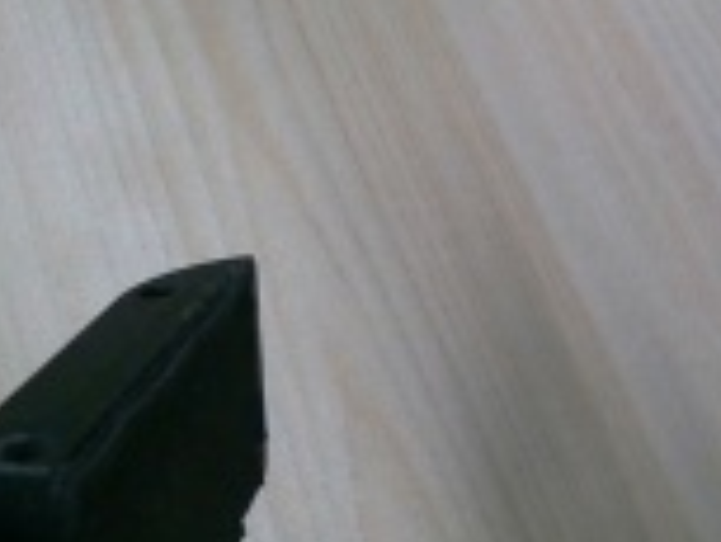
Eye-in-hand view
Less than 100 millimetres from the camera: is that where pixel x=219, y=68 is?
no

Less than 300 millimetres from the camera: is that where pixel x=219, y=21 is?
yes

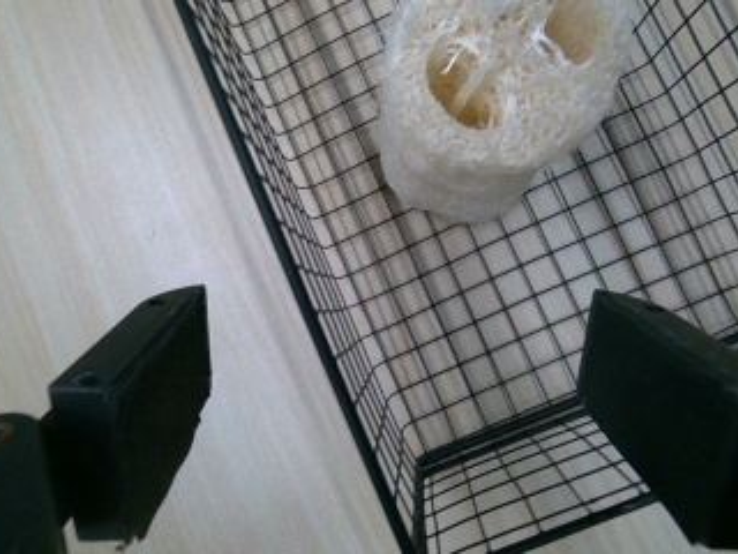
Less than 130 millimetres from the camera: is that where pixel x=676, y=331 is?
yes

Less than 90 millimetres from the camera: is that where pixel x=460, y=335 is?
no

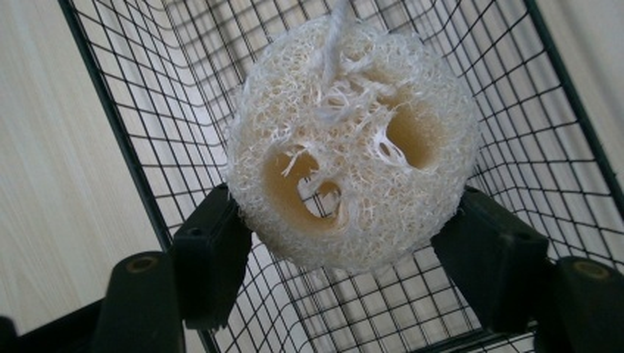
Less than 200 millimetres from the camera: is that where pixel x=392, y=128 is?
yes

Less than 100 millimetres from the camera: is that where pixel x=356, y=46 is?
yes

